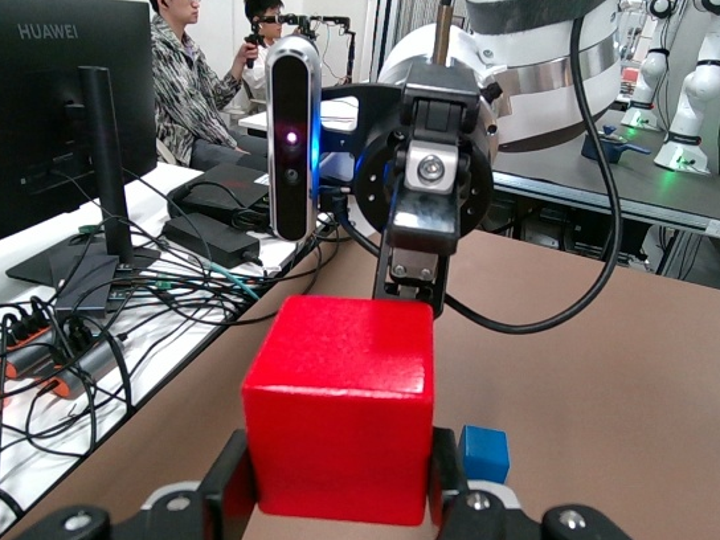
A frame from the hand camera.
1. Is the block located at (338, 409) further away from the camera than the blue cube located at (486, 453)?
Nope.
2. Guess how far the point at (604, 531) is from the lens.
10.2 centimeters.
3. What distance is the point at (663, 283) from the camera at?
111.8 centimeters.
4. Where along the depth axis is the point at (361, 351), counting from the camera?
14.0 centimeters.
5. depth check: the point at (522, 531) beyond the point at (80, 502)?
Nope.
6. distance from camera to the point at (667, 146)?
218.9 centimeters.
